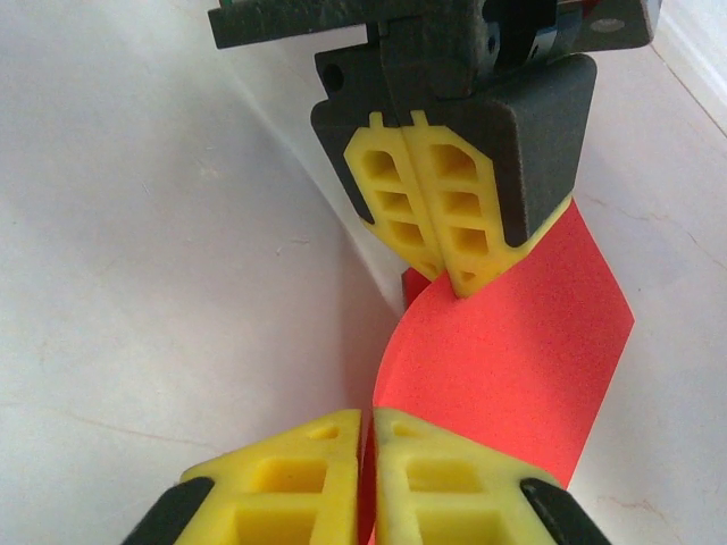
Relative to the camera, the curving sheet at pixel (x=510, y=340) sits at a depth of 6.4 inches.
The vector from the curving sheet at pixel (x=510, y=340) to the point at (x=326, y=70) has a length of 4.4 inches.
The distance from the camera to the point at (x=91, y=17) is 6.1 inches.
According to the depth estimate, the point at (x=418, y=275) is 6.7 inches from the camera.
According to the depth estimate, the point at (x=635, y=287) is 9.7 inches from the camera.
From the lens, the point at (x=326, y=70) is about 4.0 inches away.
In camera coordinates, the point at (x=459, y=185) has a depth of 3.9 inches.
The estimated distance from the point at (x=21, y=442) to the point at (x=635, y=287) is 10.8 inches.
